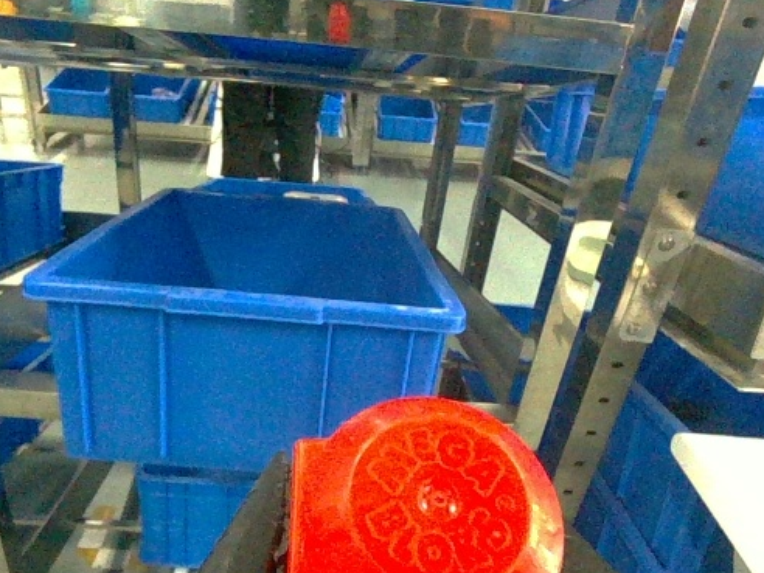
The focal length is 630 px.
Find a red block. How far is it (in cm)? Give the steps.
Position in the image: (426, 558)
Endpoints: (291, 545), (562, 545)
Size in pixels = 562 - 291 = 271 px
Actual size ~ 2.9 cm
Depth = focal length * actual size / size in pixels = 630 * 2.9 / 271 = 6.7 cm
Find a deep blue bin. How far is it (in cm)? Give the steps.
Position in the image: (225, 326)
Endpoints: (51, 320), (443, 345)
Size in pixels = sqrt((443 - 51)**2 + (345 - 320)**2) = 393 px
Actual size ~ 31.6 cm
Depth = focal length * actual size / size in pixels = 630 * 31.6 / 393 = 50.7 cm
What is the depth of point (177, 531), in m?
0.982
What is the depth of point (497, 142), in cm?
122.4
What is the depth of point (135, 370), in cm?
51.3
